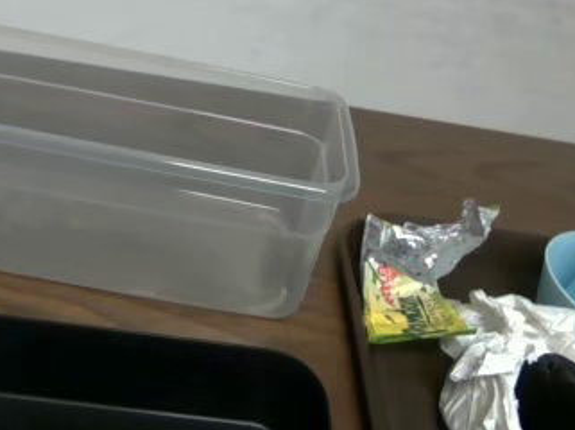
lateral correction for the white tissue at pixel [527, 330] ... right
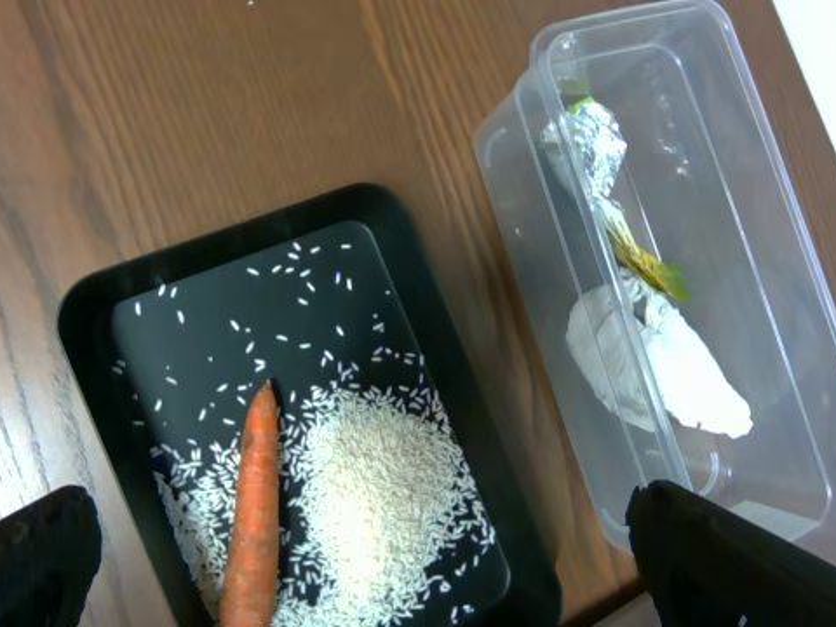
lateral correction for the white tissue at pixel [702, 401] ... right
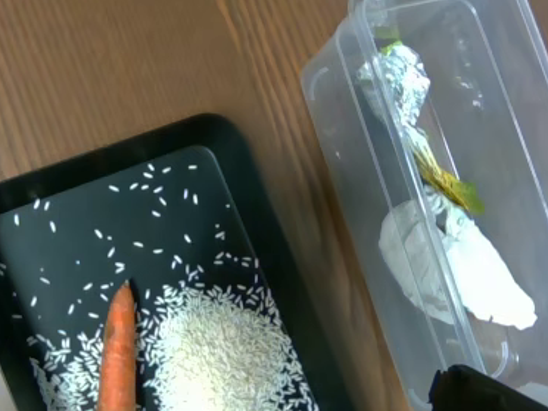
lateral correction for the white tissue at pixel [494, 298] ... right
